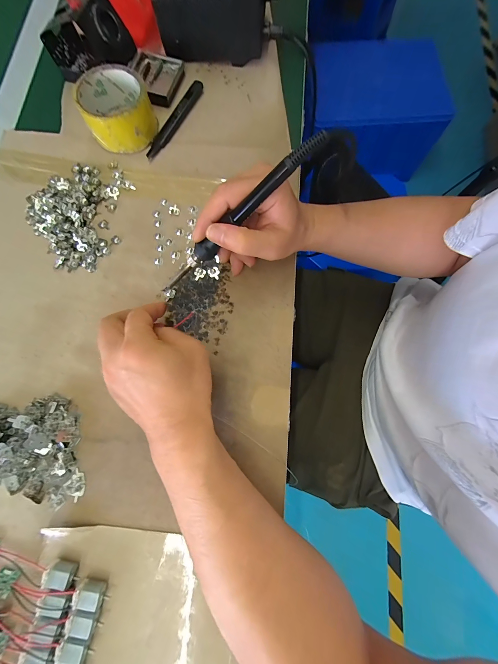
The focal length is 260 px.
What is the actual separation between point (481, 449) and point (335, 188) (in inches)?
24.71

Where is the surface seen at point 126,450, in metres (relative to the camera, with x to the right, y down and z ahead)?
(-0.128, 0.124, 0.274)

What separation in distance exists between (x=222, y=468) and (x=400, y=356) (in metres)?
0.28

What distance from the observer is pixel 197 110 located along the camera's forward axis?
36.4 centimetres

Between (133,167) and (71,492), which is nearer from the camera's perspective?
(71,492)

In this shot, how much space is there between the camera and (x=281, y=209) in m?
0.24

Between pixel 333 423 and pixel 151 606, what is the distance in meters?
0.31

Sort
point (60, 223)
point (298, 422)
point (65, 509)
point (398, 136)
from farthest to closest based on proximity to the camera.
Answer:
point (398, 136) → point (298, 422) → point (60, 223) → point (65, 509)

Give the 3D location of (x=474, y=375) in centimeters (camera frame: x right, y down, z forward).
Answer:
(20.0, 3.8, 23.3)

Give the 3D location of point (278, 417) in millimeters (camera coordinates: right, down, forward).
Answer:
(32, 92, 282)

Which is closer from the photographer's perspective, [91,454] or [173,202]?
[91,454]

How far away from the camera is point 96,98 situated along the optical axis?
0.34 metres

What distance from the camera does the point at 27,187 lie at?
33.8cm

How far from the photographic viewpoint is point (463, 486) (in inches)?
8.51

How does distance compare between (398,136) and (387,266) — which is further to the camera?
(398,136)

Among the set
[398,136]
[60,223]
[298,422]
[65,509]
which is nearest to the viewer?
[65,509]

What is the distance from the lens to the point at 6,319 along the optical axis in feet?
0.99

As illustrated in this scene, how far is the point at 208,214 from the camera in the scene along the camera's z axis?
0.764 feet

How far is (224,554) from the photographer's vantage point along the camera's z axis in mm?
190

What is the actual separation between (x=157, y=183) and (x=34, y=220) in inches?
6.30

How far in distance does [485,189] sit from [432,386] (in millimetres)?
763

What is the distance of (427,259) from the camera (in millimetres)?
321

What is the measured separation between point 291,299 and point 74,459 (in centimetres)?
28.9
